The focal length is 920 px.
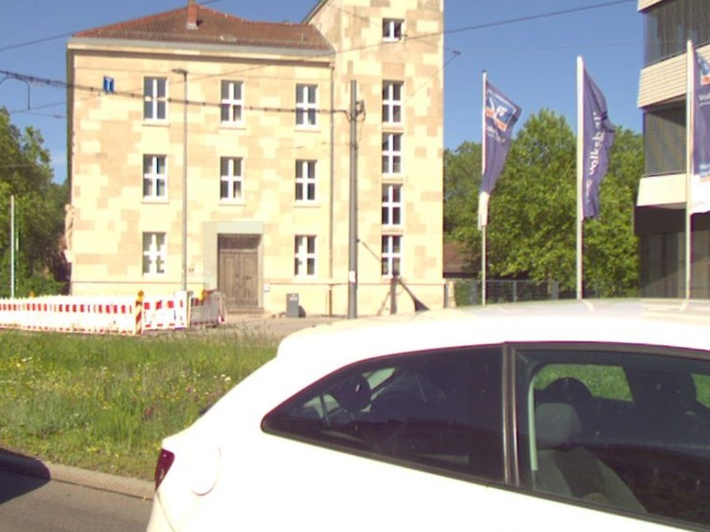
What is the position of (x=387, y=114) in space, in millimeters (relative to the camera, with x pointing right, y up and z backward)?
(1359, 6903, -43629)

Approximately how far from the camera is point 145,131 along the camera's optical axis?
4128 centimetres

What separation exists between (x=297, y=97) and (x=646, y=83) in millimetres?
16321

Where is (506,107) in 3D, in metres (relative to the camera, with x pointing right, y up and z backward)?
(3.92, 4.10, -25.26)

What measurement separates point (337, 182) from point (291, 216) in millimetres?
2647

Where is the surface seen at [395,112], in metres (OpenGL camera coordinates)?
(1.97, 7.86, -48.98)

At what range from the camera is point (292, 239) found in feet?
142

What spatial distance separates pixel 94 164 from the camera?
40501 millimetres

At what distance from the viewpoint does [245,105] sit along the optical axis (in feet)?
140

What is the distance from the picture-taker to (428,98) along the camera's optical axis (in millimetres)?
43985

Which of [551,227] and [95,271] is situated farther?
[551,227]

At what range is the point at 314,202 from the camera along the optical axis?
4382cm

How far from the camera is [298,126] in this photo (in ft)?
149

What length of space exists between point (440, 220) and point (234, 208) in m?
9.68

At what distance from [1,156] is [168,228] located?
29.8 metres

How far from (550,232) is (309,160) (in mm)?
30206

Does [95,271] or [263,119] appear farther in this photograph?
[263,119]

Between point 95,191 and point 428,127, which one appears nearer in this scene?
point 95,191

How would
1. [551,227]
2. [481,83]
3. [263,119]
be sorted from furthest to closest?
1. [551,227]
2. [263,119]
3. [481,83]

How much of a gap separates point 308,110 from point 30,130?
3216 centimetres

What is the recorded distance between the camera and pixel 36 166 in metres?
66.2

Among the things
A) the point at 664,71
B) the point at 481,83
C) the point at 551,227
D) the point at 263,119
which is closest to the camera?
the point at 481,83

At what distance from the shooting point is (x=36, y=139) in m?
66.8
